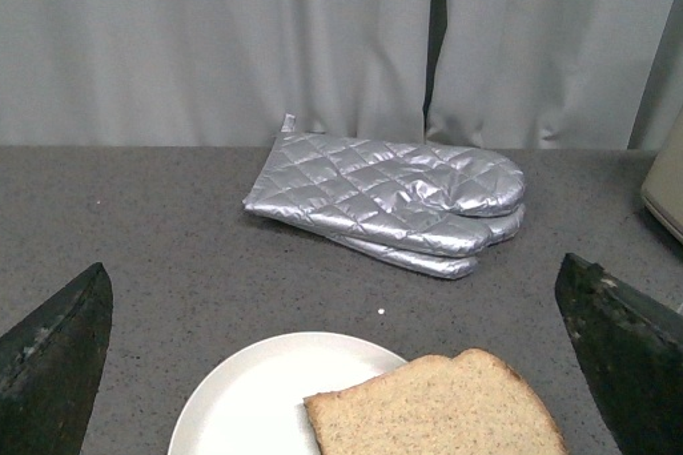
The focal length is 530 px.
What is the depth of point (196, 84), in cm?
60.0
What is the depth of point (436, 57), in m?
0.590
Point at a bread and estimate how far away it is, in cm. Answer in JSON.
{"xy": [440, 423], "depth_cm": 32.2}
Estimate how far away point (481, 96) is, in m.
0.608
